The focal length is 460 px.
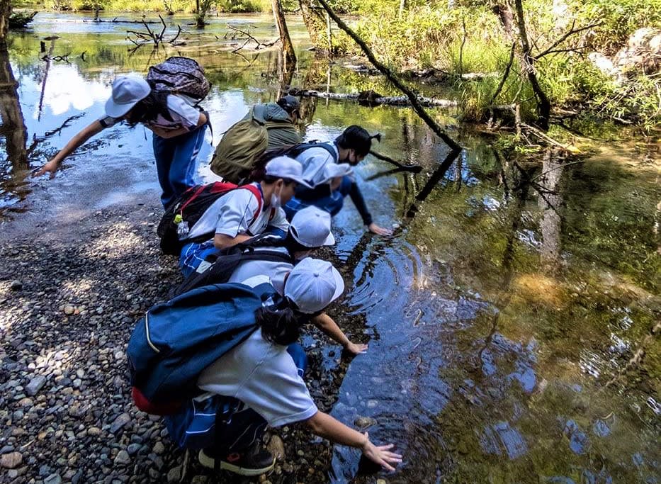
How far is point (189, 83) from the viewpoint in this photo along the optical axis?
3.14m

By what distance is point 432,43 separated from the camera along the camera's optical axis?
551 inches

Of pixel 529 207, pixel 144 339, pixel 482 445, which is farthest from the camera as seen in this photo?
pixel 529 207

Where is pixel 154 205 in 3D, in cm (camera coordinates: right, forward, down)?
(-206, 540, -42)

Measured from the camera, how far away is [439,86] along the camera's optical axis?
12844mm

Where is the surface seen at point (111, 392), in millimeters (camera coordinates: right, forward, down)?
(-1323, 2777, 908)

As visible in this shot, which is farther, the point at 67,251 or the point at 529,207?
the point at 529,207

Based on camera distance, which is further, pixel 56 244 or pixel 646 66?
pixel 646 66

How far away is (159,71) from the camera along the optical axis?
3137mm

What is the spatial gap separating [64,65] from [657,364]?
16.6 metres

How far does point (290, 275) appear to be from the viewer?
69.6 inches

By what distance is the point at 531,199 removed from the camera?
6.09 meters

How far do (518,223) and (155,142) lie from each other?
4.07 metres

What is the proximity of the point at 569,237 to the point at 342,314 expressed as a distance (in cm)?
291

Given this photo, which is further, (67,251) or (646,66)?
(646,66)

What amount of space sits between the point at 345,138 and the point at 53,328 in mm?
2470

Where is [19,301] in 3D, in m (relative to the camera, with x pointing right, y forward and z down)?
(-2.40, 3.54, 0.46)

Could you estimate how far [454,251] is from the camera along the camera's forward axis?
15.3 feet

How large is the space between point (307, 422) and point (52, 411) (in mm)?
1660

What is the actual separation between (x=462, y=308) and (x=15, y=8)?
39065 millimetres

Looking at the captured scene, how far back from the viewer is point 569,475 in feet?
8.11

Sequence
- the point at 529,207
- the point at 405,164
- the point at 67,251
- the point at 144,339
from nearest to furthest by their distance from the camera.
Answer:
the point at 144,339
the point at 67,251
the point at 529,207
the point at 405,164

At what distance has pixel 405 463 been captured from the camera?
8.13 ft
